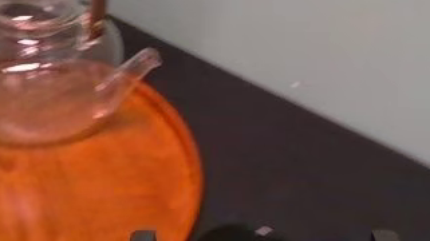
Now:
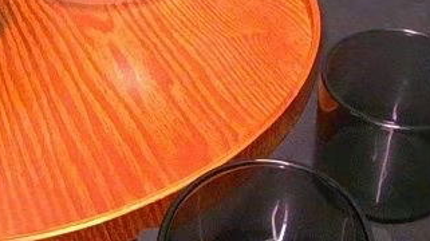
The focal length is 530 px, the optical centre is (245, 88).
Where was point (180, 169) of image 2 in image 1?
out of view
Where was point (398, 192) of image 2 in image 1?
out of view
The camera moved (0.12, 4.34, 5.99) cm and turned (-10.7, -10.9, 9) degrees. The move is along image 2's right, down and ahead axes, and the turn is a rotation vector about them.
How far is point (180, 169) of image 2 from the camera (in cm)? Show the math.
Same point in image 1: out of view, so can't triangulate
Depth by eye ≈ 25.5 cm
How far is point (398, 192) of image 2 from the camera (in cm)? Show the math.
Same point in image 1: out of view, so can't triangulate
Depth by eye ≈ 21.9 cm
